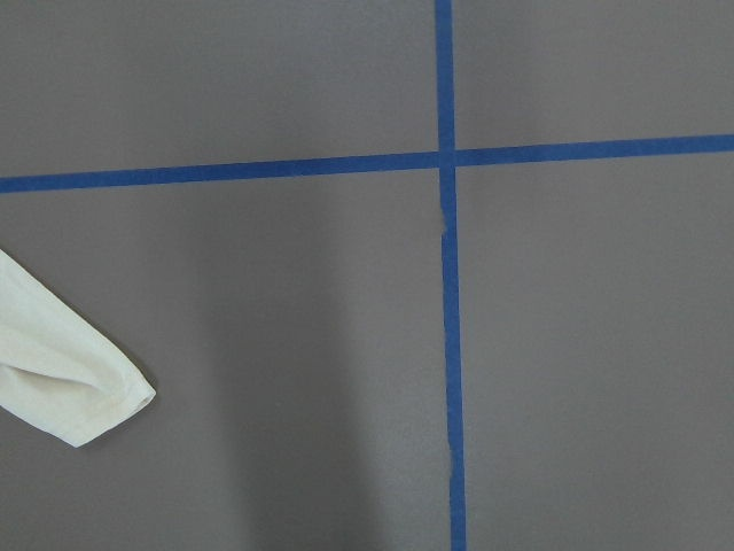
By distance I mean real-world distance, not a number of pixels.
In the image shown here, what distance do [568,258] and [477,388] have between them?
0.322ft

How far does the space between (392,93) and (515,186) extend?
94 mm

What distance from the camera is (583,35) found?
1.023 ft

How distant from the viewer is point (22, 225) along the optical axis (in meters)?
0.346

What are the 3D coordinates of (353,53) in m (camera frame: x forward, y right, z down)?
(0.321, -0.009, -0.133)

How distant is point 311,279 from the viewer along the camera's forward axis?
1.103 feet

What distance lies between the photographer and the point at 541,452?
13.27 inches

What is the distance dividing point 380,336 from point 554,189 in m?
0.140

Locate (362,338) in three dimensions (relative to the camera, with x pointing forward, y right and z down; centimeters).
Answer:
(33.7, -0.3, 4.1)

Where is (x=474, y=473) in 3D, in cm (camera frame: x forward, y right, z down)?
(34.1, 6.8, 12.9)

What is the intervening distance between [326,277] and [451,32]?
16.6 centimetres

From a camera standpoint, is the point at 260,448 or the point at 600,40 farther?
the point at 260,448

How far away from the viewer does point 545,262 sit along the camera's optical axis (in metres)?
0.326

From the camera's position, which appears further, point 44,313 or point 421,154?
point 44,313

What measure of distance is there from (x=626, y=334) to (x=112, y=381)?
329 mm

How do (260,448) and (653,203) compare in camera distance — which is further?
(260,448)

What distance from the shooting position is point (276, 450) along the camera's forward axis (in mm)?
348

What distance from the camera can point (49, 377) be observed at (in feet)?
1.150

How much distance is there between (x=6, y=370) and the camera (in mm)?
351

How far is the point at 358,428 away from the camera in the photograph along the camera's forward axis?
343 mm

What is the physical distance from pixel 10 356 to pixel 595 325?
14.84 inches
